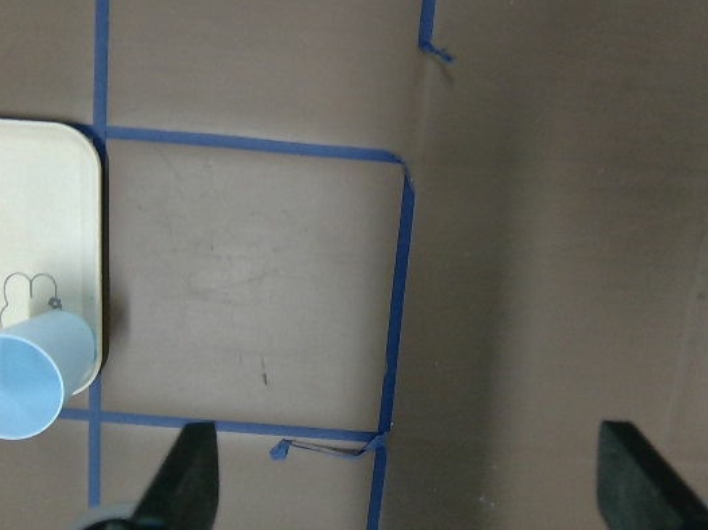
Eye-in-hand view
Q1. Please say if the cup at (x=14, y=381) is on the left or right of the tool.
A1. Left

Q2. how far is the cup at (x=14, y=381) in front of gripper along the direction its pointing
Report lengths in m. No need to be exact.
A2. 0.30 m

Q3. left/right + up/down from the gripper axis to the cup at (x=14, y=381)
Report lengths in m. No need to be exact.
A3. 0.28 m to the left; 0.11 m down

